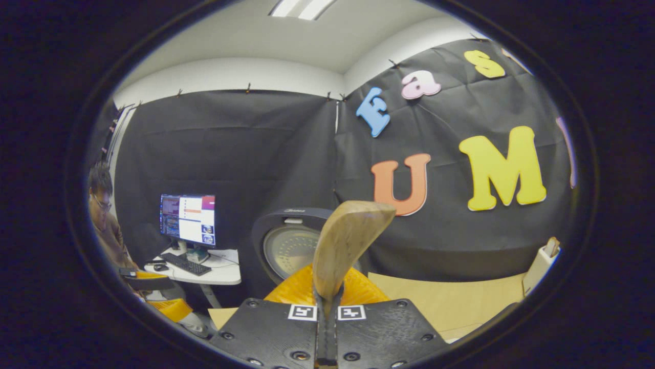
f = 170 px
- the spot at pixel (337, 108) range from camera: 120.9 centimetres
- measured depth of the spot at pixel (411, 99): 67.1 centimetres
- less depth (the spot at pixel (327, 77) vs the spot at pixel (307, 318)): The spot at pixel (307, 318)
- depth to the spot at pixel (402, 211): 74.7 centimetres
